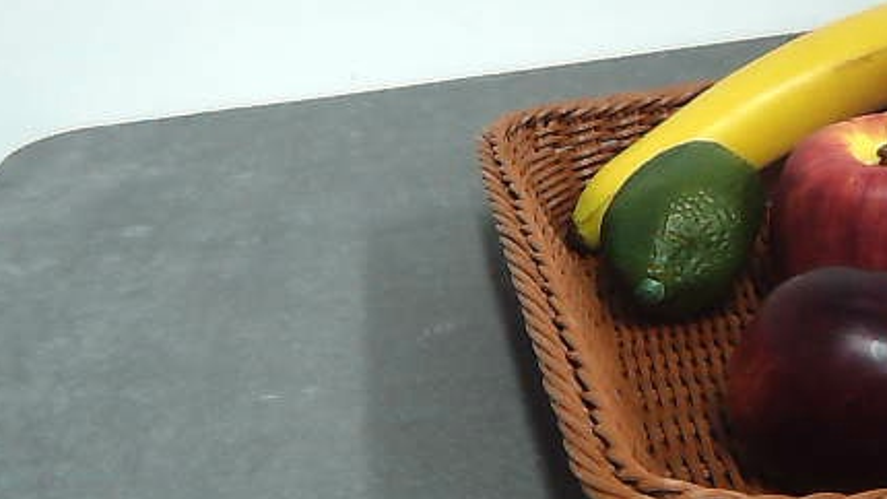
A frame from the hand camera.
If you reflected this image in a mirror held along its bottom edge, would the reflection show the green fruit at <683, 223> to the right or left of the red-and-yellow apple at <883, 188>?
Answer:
left
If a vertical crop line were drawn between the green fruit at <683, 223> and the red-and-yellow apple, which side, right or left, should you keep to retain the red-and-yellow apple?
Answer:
right
